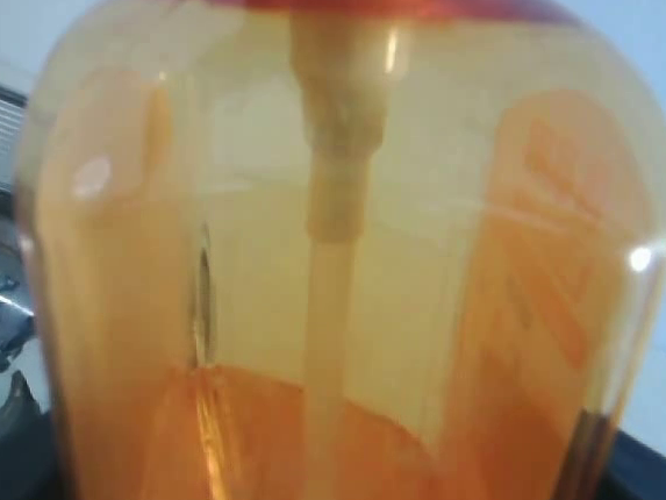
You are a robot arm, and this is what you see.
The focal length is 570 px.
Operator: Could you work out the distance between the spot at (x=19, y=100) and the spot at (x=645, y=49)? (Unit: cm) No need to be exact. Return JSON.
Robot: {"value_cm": 34}
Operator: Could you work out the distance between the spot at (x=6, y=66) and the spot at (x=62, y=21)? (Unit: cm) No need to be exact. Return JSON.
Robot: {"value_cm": 6}
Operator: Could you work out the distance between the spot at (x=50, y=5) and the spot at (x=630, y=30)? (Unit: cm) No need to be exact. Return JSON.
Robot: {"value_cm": 36}
